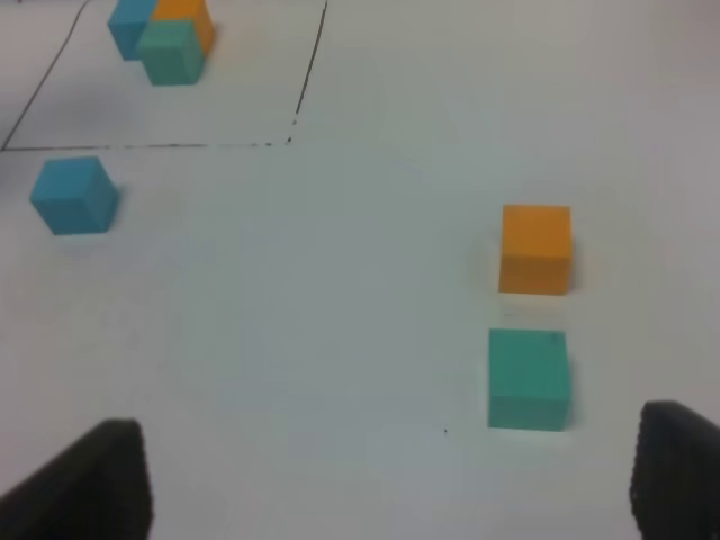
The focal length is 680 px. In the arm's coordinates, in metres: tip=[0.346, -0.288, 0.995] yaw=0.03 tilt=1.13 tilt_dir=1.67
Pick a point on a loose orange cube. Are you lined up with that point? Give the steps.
Loose orange cube: pixel (536, 246)
Going straight down, the gripper lands: below the picture
Offset right in the picture ≈ 0.085 m
Offset up in the picture ≈ 0.224 m
Picture right, in the arm's axes = (cos(yaw), sin(yaw)) = (cos(0.03), sin(0.03)) = (1.000, 0.030)
Picture up, in the arm's axes = (-sin(yaw), cos(yaw)) = (-0.030, 1.000)
Move = offset right × picture right + offset up × picture up = 0.085 × (1.000, 0.030) + 0.224 × (-0.030, 1.000) = (0.078, 0.227) m
New position = tip + move = (0.346, -0.288) + (0.078, 0.227) = (0.424, -0.061) m
Length of the move = √(0.078² + 0.227²) = 0.240 m
Lined up (within 0.02 m)? 0.240 ≥ 0.02, so no
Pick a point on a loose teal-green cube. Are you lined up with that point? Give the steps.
Loose teal-green cube: pixel (528, 378)
Going straight down, the gripper lands: below the picture
Offset right in the picture ≈ 0.065 m
Offset up in the picture ≈ 0.138 m
Picture right, in the arm's axes = (cos(yaw), sin(yaw)) = (cos(0.03), sin(0.03)) = (1.000, 0.030)
Picture up, in the arm's axes = (-sin(yaw), cos(yaw)) = (-0.030, 1.000)
Move = offset right × picture right + offset up × picture up = 0.065 × (1.000, 0.030) + 0.138 × (-0.030, 1.000) = (0.061, 0.140) m
New position = tip + move = (0.346, -0.288) + (0.061, 0.140) = (0.407, -0.148) m
Length of the move = √(0.061² + 0.140²) = 0.153 m
Lined up (within 0.02 m)? 0.153 ≥ 0.02, so no
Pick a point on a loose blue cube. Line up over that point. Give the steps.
Loose blue cube: pixel (74, 194)
Going straight down, the gripper lands: below the picture
Offset right in the picture ≈ -0.216 m
Offset up in the picture ≈ 0.304 m
Picture right, in the arm's axes = (cos(yaw), sin(yaw)) = (cos(0.03), sin(0.03)) = (1.000, 0.030)
Picture up, in the arm's axes = (-sin(yaw), cos(yaw)) = (-0.030, 1.000)
Move = offset right × picture right + offset up × picture up = -0.216 × (1.000, 0.030) + 0.304 × (-0.030, 1.000) = (-0.225, 0.298) m
New position = tip + move = (0.346, -0.288) + (-0.225, 0.298) = (0.121, 0.010) m
Length of the move = √((-0.225)² + 0.298²) = 0.373 m
Lined up already (within 0.02 m)? 0.373 ≥ 0.02, so no
